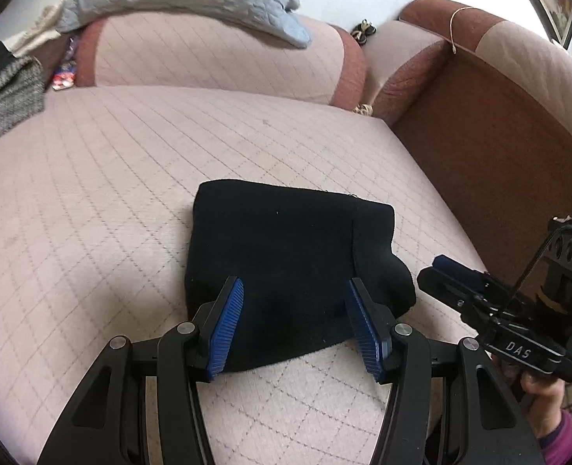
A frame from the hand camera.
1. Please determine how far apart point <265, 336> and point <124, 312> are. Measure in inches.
Around 4.9 in
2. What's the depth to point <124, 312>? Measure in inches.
Around 6.5 in
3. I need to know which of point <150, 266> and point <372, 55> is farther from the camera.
Point <372, 55>
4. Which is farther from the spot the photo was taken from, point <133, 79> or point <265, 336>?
Point <133, 79>
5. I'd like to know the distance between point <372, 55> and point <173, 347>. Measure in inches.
Around 32.9 in
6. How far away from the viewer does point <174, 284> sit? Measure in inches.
Around 7.7 in
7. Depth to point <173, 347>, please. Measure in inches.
Around 2.6 in
